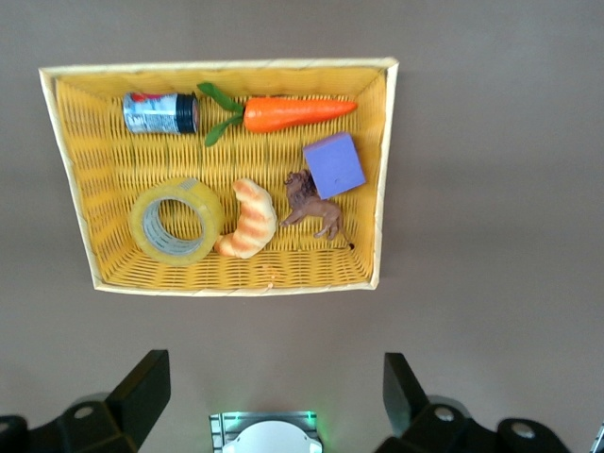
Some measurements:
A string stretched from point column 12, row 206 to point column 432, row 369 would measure 70.8 cm.
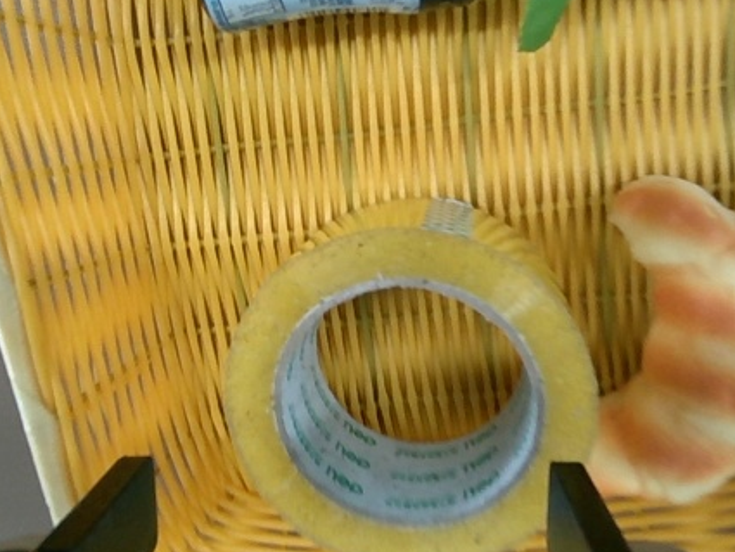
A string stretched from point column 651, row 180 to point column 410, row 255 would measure 8.8 cm.
